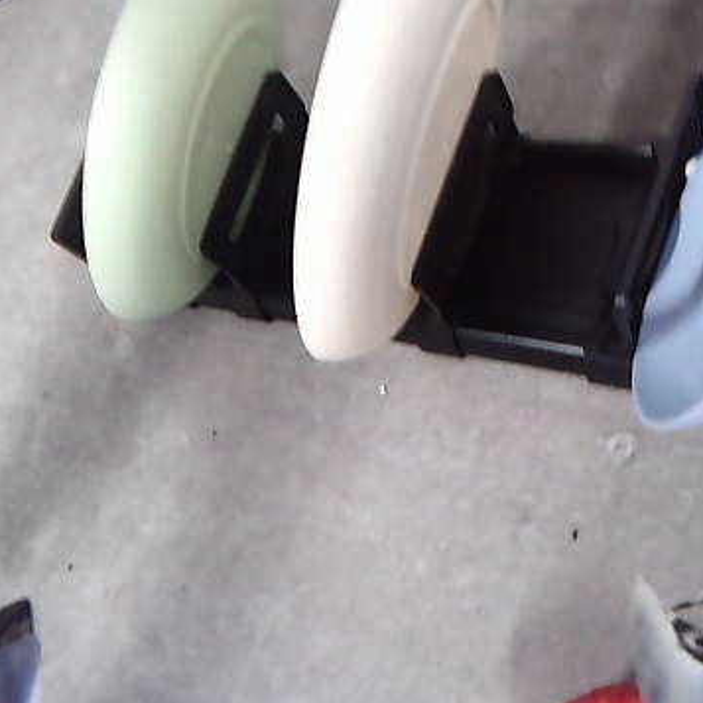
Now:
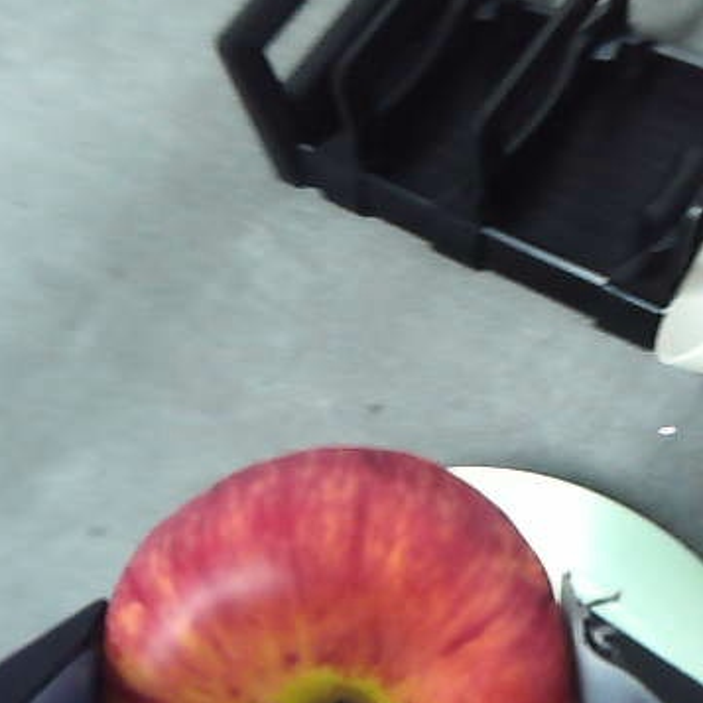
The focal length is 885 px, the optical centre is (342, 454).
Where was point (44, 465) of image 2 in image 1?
[31, 536]
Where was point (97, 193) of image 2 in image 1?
[23, 345]
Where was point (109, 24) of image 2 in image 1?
[5, 225]
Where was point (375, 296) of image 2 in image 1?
[200, 358]
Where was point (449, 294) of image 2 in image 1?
[243, 342]
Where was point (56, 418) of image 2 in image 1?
[31, 503]
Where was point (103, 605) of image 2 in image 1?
on the gripper
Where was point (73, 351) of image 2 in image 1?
[32, 456]
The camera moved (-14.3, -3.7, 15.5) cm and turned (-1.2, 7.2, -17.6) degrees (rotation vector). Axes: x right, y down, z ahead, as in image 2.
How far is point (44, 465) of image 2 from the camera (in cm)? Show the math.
Same point in image 1: (31, 536)
Lens distortion: small
Corrected for the turn = (31, 536) rotated by (1.2, -7.2, 17.6) degrees = (-107, 401)
Shift in x = -107 − 44 = -151 px
Pixels from centre = -107 − 342 = -449 px
Depth = (focal length × move right − pixels from centre × move ahead) ÷ shift = (885 × (-14.3) − (-449) × 15.5) ÷ (-151) = (-12655.5 − (-6959.5)) ÷ (-151) = -5696 ÷ (-151) = 37.7 cm
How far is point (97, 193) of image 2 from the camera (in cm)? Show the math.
Same point in image 1: (23, 345)
Lens distortion: small
Corrected for the turn = (23, 345) rotated by (1.2, -7.2, 17.6) degrees = (-54, 206)
Shift in x = -54 − 97 = -151 px
Pixels from centre = -54 − 342 = -396 px
Depth = (focal length × move right − pixels from centre × move ahead) ÷ shift = (885 × (-14.3) − (-396) × 15.5) ÷ (-151) = (-12655.5 − (-6138)) ÷ (-151) = -6517.5 ÷ (-151) = 43.2 cm
